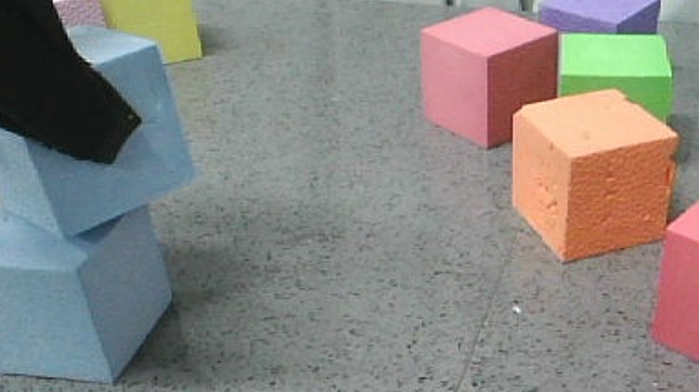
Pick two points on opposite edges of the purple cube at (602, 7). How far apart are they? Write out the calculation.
Physical size ≈ 7.7 cm
Opposite edges: (543, 5), (660, 9)
Apparent size = sqrt((660 - 543)^2 + (9 - 5)^2) = 117 px
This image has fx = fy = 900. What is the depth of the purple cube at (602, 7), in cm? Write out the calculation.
Distance = focal length * physical size / apparent size = 900 * 7.7 / 117 = 59.2 cm
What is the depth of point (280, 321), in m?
0.416
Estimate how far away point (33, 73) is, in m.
0.301
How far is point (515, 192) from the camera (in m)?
0.489
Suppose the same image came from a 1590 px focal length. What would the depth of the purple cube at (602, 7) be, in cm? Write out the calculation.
Distance = focal length * physical size / apparent size = 1590 * 7.7 / 117 = 104.6 cm
